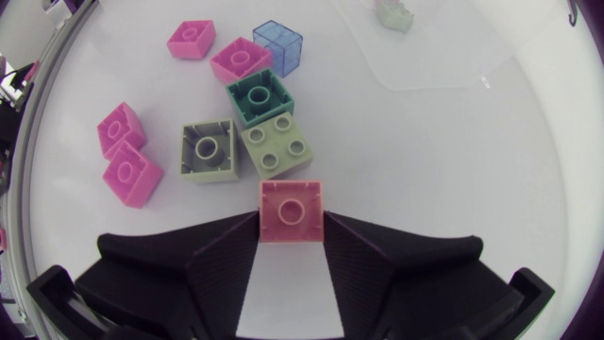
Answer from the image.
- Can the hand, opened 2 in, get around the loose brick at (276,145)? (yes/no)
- yes
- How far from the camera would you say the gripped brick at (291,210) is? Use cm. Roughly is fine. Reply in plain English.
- The estimated depth of the gripped brick at (291,210) from the camera is 13 cm.
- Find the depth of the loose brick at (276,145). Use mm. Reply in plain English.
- The camera is separated from the loose brick at (276,145) by 116 mm.
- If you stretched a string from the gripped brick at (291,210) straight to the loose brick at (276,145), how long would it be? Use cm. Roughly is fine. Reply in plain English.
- Measured in 3D, the distance from the gripped brick at (291,210) to the loose brick at (276,145) is 4 cm.
